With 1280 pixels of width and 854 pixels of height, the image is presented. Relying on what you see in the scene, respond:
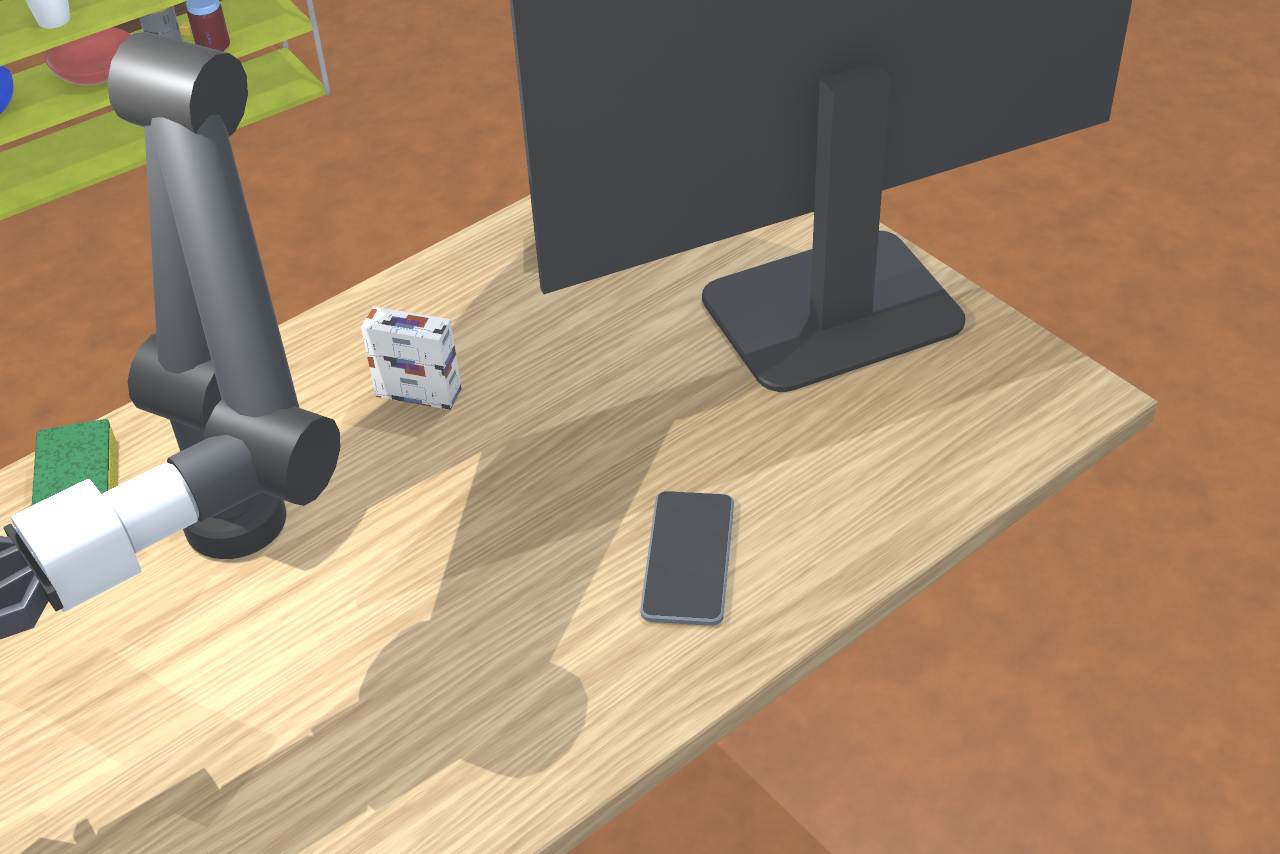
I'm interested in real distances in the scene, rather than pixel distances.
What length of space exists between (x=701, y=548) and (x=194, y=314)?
0.458 metres

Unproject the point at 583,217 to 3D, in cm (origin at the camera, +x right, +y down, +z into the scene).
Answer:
(-4.8, -17.9, 143.2)

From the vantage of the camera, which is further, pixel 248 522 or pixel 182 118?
pixel 248 522

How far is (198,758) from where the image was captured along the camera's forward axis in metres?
1.306

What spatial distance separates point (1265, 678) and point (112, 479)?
1591mm

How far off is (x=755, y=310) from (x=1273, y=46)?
221.2 cm

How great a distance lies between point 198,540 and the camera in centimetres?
143.5

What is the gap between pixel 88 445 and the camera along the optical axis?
1.501 metres

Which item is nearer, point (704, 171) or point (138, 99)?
point (138, 99)

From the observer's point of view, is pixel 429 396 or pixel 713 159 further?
pixel 429 396

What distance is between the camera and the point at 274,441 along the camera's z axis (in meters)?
1.191

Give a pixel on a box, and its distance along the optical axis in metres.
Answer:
[412, 357], 1.530 metres

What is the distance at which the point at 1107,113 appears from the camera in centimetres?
161.1

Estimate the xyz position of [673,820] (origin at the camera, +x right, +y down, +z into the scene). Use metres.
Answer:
(0.044, 0.514, 2.192)

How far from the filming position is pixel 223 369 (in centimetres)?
120.9

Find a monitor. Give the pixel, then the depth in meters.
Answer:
[787,140], 1.469 meters

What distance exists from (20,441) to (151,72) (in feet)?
5.551

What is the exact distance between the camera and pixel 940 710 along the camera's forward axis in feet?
7.533

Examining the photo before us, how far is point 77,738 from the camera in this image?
1.324 m
